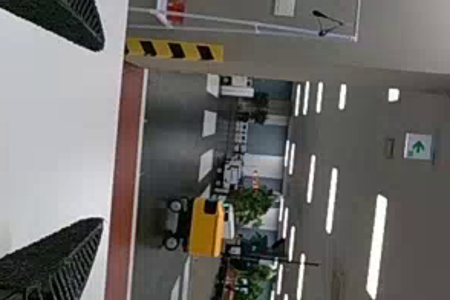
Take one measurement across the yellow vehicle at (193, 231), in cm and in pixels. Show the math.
Physical size ~ 72.9 cm
Edges: (191, 255), (198, 198)
Size in pixels = sqrt((198 - 191)**2 + (255 - 198)**2) = 57 px
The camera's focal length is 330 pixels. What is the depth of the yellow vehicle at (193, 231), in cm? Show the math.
Depth = focal length * physical size / size in pixels = 330 * 72.9 / 57 = 422.1 cm
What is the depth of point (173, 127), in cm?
457.2
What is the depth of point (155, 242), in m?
4.170
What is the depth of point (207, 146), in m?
7.562
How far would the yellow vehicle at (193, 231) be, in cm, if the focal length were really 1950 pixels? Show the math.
Depth = focal length * physical size / size in pixels = 1950 * 72.9 / 57 = 2493.9 cm
